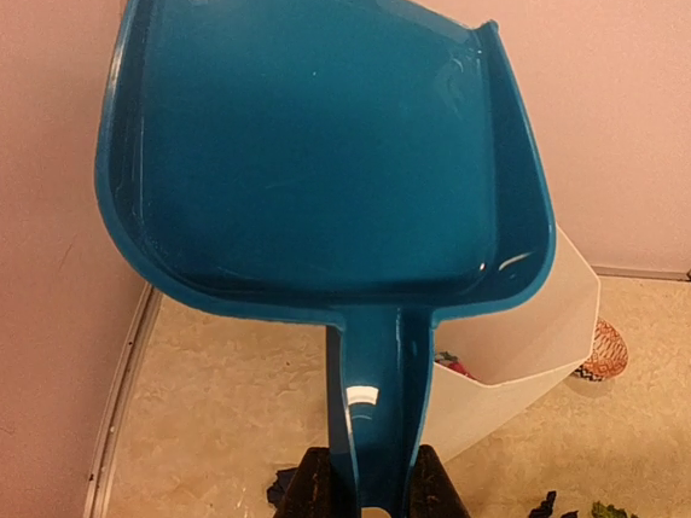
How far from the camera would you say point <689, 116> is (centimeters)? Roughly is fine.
That's 54 cm.
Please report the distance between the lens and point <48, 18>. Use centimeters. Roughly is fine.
Looks like 27 cm.
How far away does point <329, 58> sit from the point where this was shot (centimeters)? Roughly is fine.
It's roughly 11 cm from the lens.
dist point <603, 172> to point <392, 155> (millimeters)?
It's about 669 mm.
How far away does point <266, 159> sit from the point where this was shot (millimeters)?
I'd say 99 mm.
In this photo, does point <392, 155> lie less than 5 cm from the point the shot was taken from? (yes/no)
no
